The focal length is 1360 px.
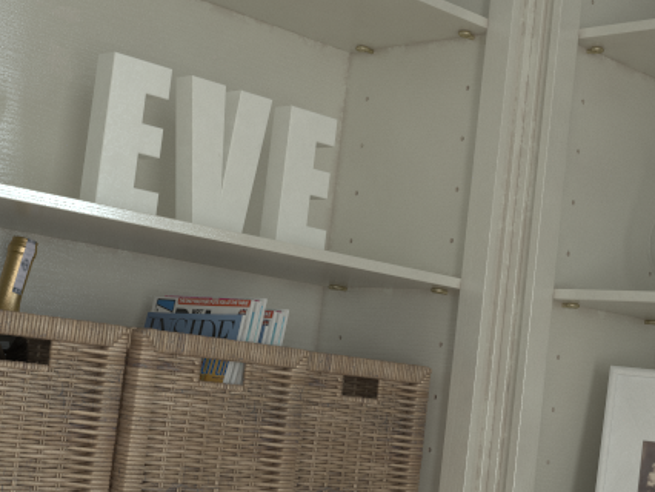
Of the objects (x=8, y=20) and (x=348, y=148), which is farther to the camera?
(x=348, y=148)

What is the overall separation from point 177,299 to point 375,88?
1.87ft

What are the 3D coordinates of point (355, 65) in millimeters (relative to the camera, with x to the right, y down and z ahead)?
(50, -311, 2354)

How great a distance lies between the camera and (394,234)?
2.22 metres

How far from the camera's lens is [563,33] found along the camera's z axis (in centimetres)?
207

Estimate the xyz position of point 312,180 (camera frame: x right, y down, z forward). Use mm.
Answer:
(-20, -95, 1986)

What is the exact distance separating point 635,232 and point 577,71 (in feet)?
0.99

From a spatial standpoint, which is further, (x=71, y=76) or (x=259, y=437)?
(x=71, y=76)

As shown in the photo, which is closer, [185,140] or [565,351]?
[185,140]

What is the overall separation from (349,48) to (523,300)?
0.57m

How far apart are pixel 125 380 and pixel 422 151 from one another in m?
0.70

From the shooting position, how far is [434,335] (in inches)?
83.5

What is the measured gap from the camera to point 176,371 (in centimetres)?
173

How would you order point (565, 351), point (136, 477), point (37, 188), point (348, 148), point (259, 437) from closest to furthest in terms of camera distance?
point (136, 477)
point (259, 437)
point (37, 188)
point (565, 351)
point (348, 148)

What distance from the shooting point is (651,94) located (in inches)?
89.5

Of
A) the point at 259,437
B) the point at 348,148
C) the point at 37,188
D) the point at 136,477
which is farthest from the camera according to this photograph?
the point at 348,148

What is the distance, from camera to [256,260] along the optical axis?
198 cm

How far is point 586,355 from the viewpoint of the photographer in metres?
2.15

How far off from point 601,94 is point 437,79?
0.88 ft

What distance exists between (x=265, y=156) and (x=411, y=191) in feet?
0.81

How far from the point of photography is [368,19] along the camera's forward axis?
7.03ft

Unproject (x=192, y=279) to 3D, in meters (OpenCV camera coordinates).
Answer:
(-0.21, 0.05, 2.14)

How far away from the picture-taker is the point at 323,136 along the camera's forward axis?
2.00 m
